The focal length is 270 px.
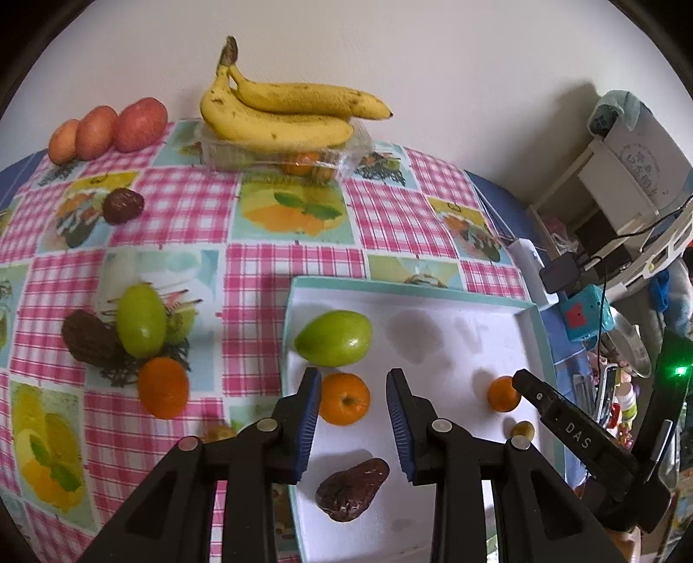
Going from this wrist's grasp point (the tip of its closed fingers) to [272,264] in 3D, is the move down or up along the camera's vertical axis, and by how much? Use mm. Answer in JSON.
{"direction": "up", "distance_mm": 67}

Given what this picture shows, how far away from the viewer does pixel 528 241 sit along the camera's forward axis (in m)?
0.351

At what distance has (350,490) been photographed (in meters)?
0.132

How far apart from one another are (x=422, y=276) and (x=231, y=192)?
20.9 centimetres

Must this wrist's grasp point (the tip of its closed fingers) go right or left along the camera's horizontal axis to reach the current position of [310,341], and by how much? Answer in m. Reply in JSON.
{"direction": "left", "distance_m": 0.025}

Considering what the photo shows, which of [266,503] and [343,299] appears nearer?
[266,503]

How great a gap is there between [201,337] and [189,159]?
221 millimetres

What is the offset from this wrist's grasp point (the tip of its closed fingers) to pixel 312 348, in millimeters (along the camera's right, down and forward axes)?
(-24, -7, 36)

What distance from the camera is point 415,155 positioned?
14.93 inches

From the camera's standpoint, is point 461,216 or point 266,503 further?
point 461,216

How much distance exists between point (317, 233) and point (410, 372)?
0.477 feet

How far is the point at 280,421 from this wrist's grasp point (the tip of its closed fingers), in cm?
5.8

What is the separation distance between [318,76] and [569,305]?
52.6 cm

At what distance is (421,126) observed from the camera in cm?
35.6

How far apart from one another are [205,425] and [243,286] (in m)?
0.108

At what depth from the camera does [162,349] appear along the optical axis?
0.154 m

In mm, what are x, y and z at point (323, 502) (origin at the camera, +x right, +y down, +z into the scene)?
(-16, 117, 125)

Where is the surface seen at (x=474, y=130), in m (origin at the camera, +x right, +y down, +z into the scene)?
(0.220, -0.311, 0.362)

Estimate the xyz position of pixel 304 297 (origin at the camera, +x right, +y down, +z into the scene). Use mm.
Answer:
(-35, -5, 199)

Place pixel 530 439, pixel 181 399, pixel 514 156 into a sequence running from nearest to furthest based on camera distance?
pixel 181 399, pixel 530 439, pixel 514 156

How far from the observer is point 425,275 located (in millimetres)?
258

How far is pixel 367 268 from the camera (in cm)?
23.6

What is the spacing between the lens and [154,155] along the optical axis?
222 mm

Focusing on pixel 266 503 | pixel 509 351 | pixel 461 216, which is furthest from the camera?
pixel 461 216

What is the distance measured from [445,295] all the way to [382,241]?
0.262ft

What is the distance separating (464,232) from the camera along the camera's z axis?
0.321m

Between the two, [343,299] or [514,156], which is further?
[514,156]
